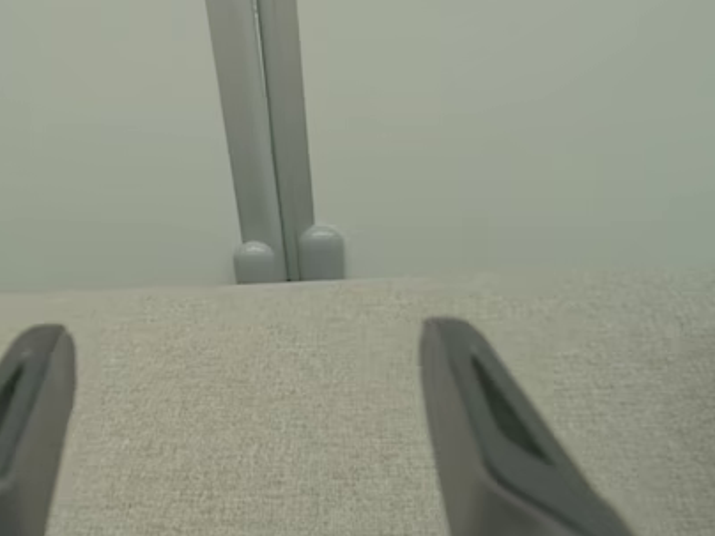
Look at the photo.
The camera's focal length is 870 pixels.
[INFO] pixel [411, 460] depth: 332 mm
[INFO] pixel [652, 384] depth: 372 mm
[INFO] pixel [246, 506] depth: 310 mm
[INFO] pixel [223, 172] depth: 738 mm
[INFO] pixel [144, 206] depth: 751 mm
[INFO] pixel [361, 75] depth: 707 mm
